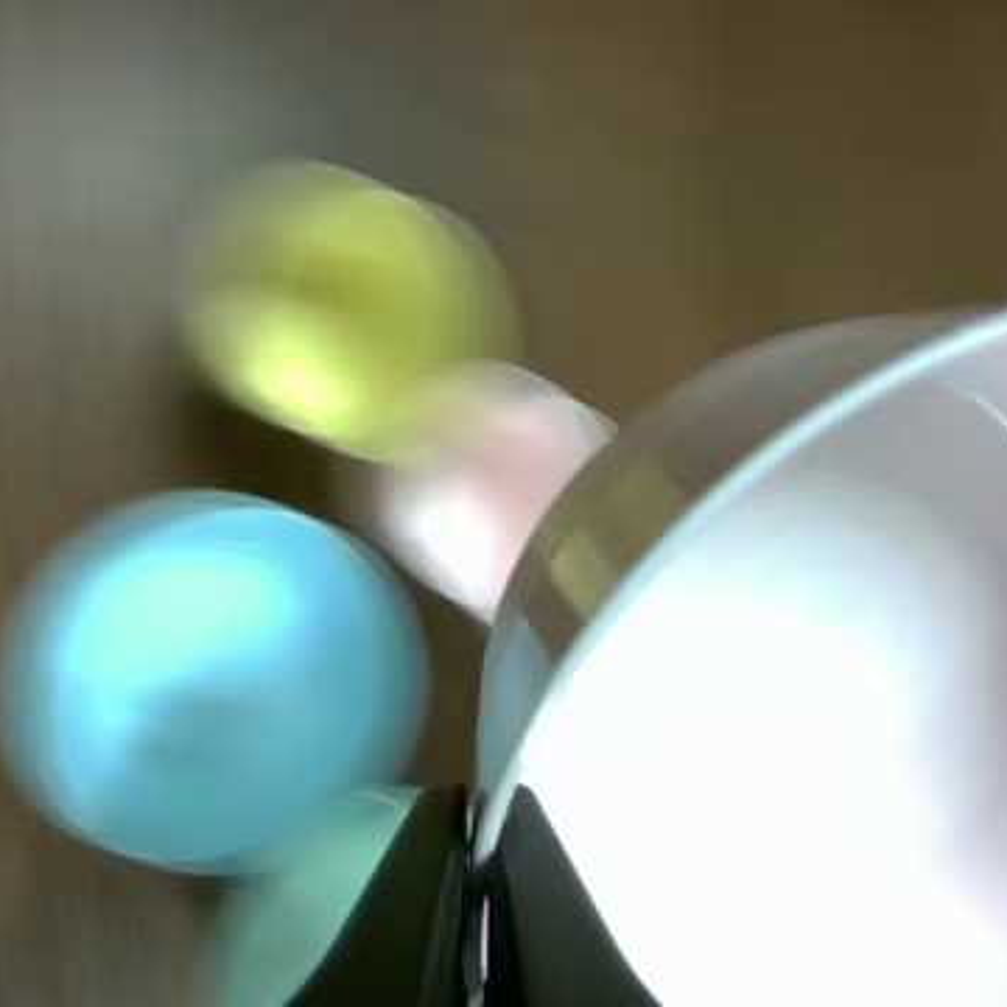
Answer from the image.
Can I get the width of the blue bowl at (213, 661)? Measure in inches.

5.7 inches, roughly.

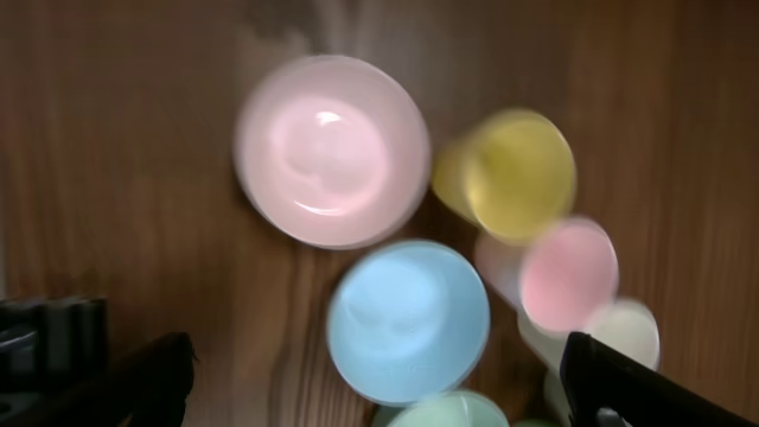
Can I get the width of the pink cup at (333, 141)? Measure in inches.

5.8 inches, roughly.

